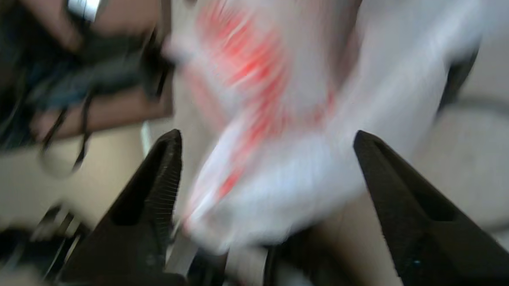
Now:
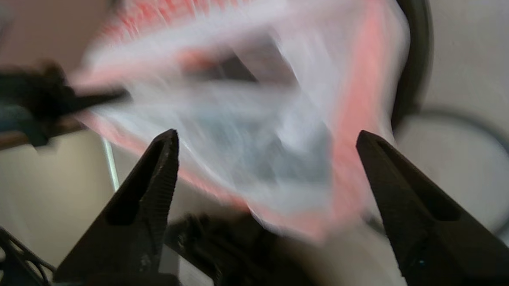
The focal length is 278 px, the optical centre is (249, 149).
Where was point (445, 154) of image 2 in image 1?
[481, 140]
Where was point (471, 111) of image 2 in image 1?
[506, 99]
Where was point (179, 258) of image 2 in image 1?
hidden
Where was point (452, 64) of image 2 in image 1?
[489, 56]
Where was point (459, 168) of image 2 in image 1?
[495, 152]
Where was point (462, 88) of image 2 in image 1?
[497, 78]
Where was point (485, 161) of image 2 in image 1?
out of view
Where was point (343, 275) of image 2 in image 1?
[378, 261]
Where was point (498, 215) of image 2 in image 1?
out of view
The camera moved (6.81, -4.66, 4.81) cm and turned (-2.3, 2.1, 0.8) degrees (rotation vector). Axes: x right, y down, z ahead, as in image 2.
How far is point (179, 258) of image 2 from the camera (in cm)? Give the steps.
Match in image 1: hidden, so can't triangulate
Depth by eye ≈ 51.9 cm
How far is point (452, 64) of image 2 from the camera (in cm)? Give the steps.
Match in image 1: (489, 56)
Lens distortion: small
With the camera's turn undone = (489, 56) rotated by (2.3, -2.1, -0.8) degrees = (474, 43)
Disparity in x = 474 − 452 = 22 px
Pixels from centre = 474 − 249 = 225 px
Depth = (focal length × move right − pixels from centre × move ahead) ÷ disparity = (278 × 6.81 − 225 × 4.81) ÷ 22 = (1893.18 − 1082.25) ÷ 22 = 810.93 ÷ 22 = 36.9 cm
